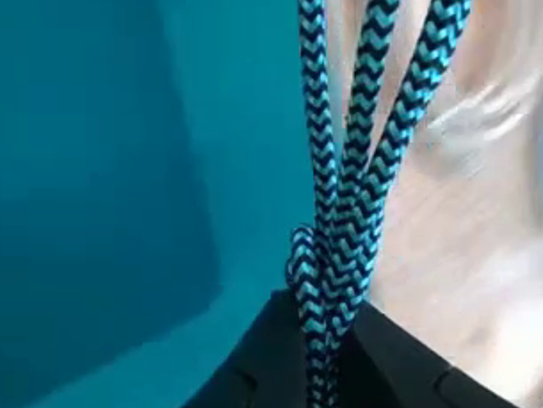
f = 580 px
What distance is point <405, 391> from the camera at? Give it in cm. Approximately 6.8 centimeters.
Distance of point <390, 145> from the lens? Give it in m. It's roughly 0.085 meters from the lens.
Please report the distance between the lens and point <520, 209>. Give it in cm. It's roughly 36.3 centimeters from the lens.
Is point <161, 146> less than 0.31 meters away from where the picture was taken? Yes.
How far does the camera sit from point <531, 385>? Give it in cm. Around 40.1 centimeters.
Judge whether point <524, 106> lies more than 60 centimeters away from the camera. No.
